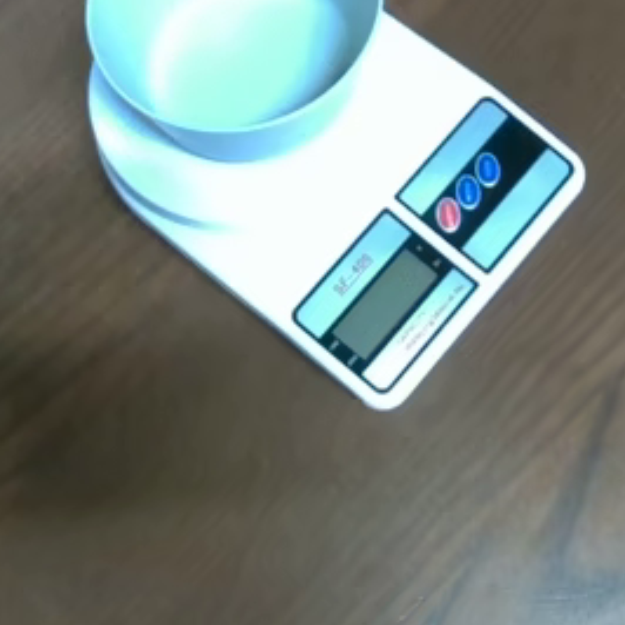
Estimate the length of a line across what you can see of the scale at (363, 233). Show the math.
True size: about 15.1 cm
Opposite edges: (216, 278), (415, 34)
Size in the image = sqrt((415 - 216)^2 + (278 - 34)^2) = 315 px
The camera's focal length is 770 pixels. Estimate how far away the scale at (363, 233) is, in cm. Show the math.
Distance = focal length * true size / size in the image = 770 * 15.1 / 315 = 36.9 cm
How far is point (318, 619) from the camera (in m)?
0.33
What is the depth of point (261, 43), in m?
0.35
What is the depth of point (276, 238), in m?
0.34
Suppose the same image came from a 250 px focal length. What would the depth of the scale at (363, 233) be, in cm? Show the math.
Distance = focal length * true size / size in the image = 250 * 15.1 / 315 = 12.0 cm
